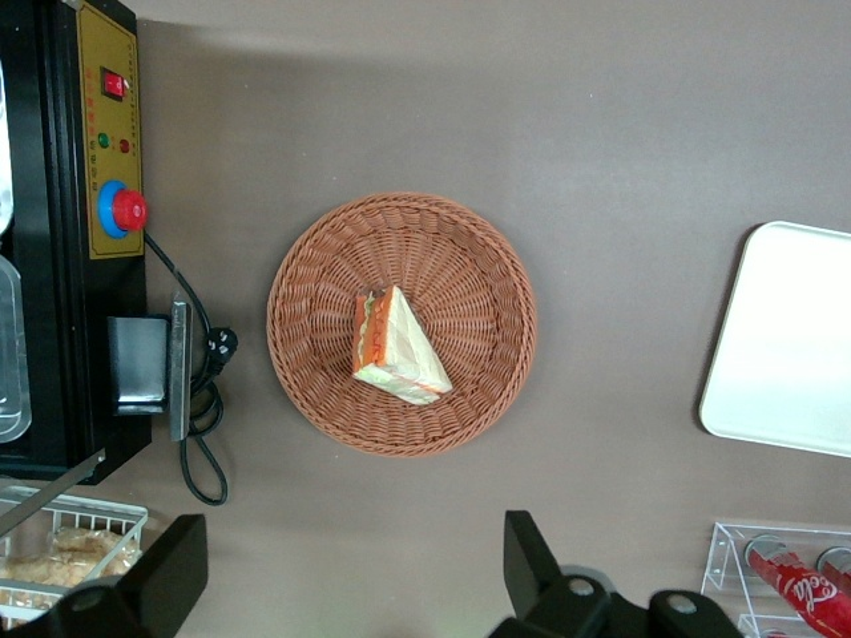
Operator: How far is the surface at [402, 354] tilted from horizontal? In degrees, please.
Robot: 69
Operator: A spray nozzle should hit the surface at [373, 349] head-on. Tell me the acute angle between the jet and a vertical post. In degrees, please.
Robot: 63
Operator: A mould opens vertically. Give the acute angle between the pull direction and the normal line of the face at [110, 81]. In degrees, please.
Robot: 90
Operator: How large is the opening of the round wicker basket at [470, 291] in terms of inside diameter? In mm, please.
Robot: 275
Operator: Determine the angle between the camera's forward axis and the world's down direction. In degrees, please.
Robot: 9
